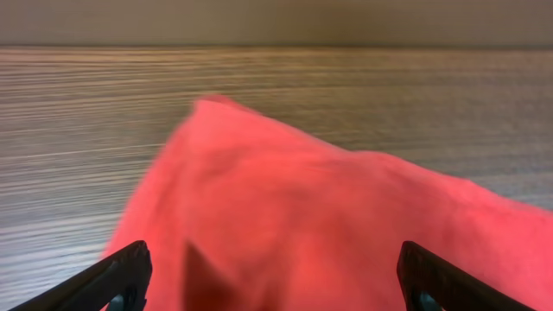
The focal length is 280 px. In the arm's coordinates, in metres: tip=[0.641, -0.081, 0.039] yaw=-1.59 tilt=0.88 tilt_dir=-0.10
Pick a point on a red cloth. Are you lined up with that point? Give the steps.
Red cloth: at (273, 215)
Spot straight below the gripper: (265, 262)
Offset right in the image ≈ 0.004 m
Offset up in the image ≈ 0.022 m
Image right, in the arm's axes = (cos(yaw), sin(yaw)) = (cos(-1.59), sin(-1.59)) = (-0.019, -1.000)
Image up, in the arm's axes = (-sin(yaw), cos(yaw)) = (1.000, -0.019)
Move = offset right × image right + offset up × image up = 0.004 × (-0.019, -1.000) + 0.022 × (1.000, -0.019) = (0.022, -0.004) m
Target = tip + move = (0.641, -0.081) + (0.022, -0.004) = (0.663, -0.085) m
Length of the move = √(0.022² + (-0.004)²) = 0.022 m
Lined up (within 0.02 m)? 0.022 ≥ 0.02, so no
